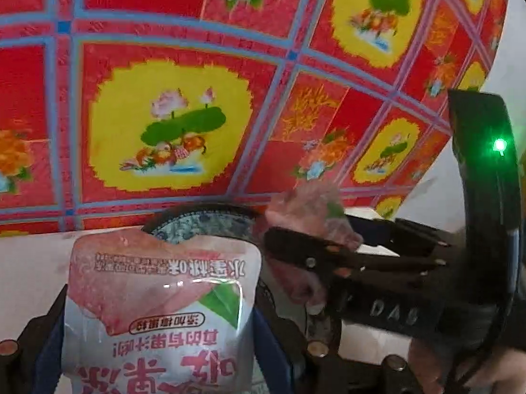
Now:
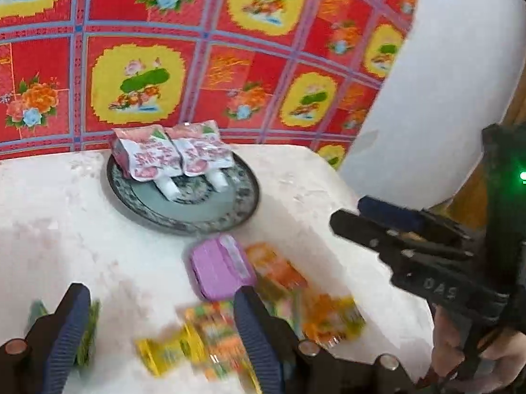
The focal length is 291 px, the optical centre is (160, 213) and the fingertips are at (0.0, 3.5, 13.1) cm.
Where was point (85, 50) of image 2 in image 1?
[76, 68]
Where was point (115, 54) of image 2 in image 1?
[134, 77]
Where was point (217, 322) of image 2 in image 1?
out of view
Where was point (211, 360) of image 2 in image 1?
out of view
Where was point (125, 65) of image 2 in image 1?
[152, 99]
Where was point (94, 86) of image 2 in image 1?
[95, 134]
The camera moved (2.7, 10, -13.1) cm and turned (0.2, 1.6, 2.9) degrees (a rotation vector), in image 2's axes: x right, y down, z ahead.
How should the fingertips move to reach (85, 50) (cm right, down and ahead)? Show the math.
Match in image 1: (76, 68)
Lens distortion: too large to triangulate
Depth ≈ 27.2 cm
Right of the camera ≈ -8.1 cm
Down from the camera ≈ -17.7 cm
From the fingertips = (right, down, depth) − fingertips = (-8.1, -17.7, 27.2) − (0.0, 3.5, 13.1) = (-8.1, -21.2, 14.1) cm
Would the fingertips close on that exact spot? no
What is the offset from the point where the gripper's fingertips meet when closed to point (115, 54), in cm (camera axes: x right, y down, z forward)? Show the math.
Match in image 1: (134, 77)
Lens distortion: too large to triangulate
Depth ≈ 28.7 cm
Right of the camera ≈ -5.0 cm
Down from the camera ≈ -17.8 cm
From the fingertips = (right, down, depth) − fingertips = (-5.0, -17.8, 28.7) − (0.0, 3.5, 13.1) = (-5.0, -21.3, 15.6) cm
Would the fingertips close on that exact spot? no
